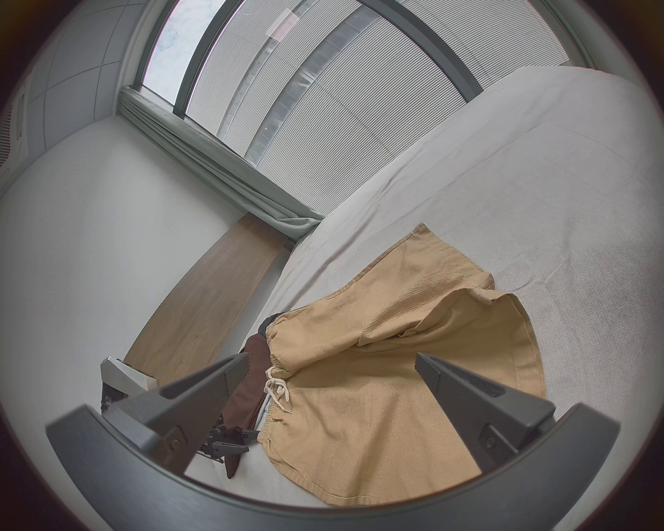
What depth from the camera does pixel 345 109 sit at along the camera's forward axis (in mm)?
856

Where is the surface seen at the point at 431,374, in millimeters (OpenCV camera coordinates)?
(49, 53, 72)

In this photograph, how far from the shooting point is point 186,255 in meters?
0.908

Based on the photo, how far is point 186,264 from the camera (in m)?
0.888

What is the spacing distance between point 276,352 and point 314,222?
1.026m

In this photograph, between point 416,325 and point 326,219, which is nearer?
point 416,325

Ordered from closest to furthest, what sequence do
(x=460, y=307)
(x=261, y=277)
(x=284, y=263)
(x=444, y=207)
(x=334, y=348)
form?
(x=460, y=307)
(x=334, y=348)
(x=444, y=207)
(x=261, y=277)
(x=284, y=263)

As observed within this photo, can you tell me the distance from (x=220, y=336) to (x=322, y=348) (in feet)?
2.726

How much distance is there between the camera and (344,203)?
3.451 feet

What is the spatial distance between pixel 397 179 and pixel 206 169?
131.2 centimetres

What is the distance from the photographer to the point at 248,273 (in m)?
1.089

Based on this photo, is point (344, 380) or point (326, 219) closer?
point (344, 380)

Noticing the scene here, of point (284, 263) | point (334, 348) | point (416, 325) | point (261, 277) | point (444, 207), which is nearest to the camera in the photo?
point (416, 325)

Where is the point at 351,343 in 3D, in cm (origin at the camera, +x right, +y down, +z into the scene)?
(2.8, 10.4, 22.8)

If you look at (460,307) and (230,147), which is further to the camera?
(230,147)

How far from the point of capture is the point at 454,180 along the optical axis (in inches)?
13.30

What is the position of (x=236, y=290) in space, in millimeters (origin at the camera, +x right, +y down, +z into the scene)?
(-563, 147, 985)

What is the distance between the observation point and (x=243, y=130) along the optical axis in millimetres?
1021

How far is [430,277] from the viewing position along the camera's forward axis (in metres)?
0.223

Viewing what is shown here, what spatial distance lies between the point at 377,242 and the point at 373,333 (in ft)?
0.939

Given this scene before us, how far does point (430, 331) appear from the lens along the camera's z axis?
16.8 centimetres

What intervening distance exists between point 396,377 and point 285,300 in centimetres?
60.4

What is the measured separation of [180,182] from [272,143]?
0.766 meters
